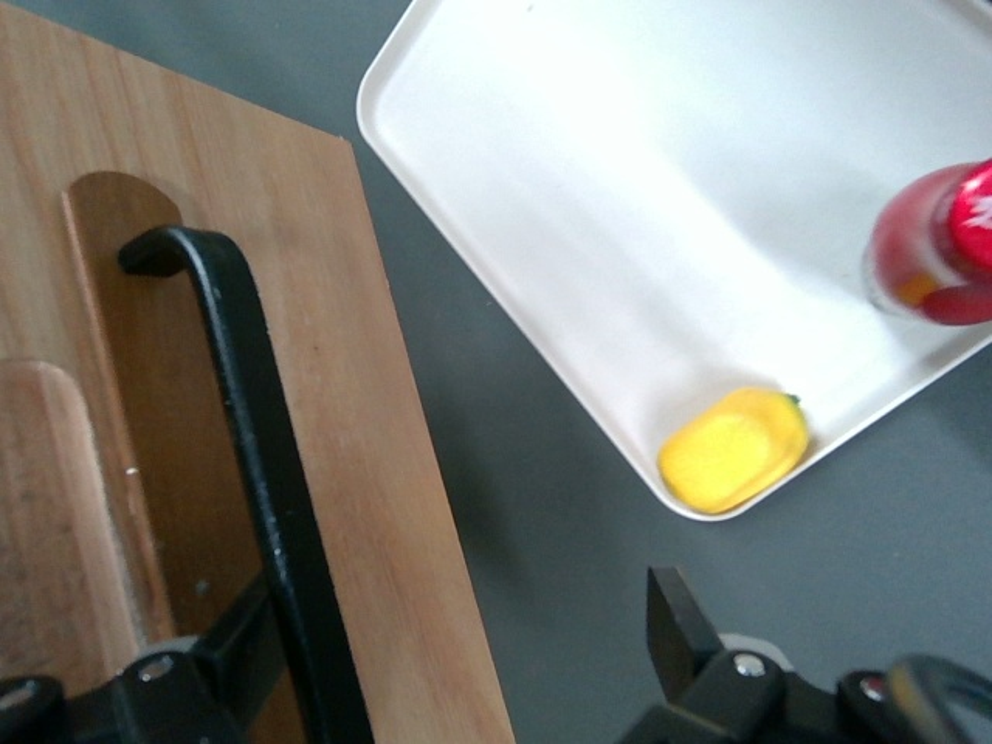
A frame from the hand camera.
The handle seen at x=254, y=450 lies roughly 2.6 in from the fingertips.
